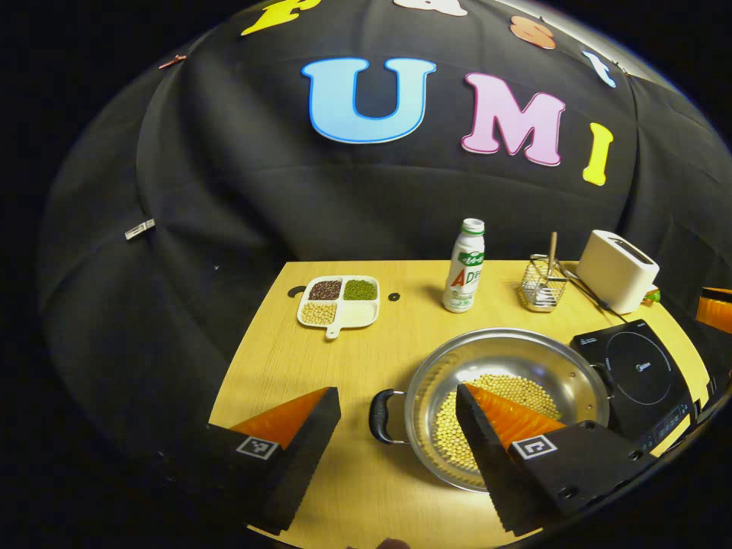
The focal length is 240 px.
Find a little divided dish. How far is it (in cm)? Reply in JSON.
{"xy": [342, 298], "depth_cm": 49.2}
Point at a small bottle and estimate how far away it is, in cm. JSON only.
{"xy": [467, 250], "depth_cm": 40.3}
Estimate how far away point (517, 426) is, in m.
0.08
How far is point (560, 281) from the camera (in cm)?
42.2
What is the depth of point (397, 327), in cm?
44.6
